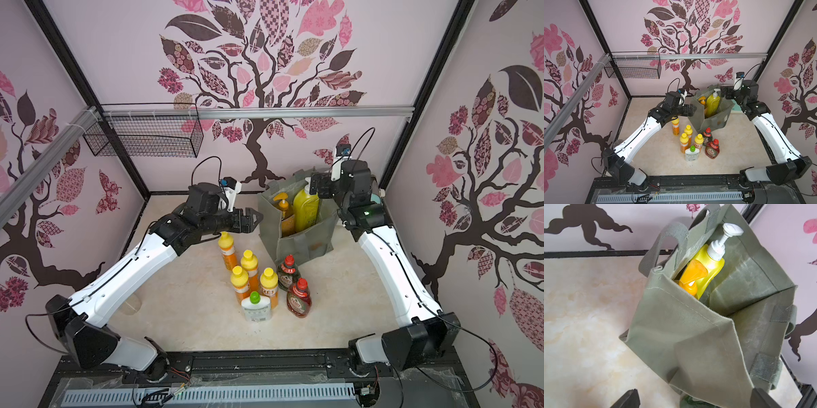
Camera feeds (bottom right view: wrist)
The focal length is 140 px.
### How far do I shift left or right to line up with the grey-green shopping bag near <687, 327>? No need to be exact.
Left by 1 centimeter

### what's the forward distance to the grey-green shopping bag near <687, 327> from the fingertips along the gripper's axis
No need to be exact.
11 centimeters

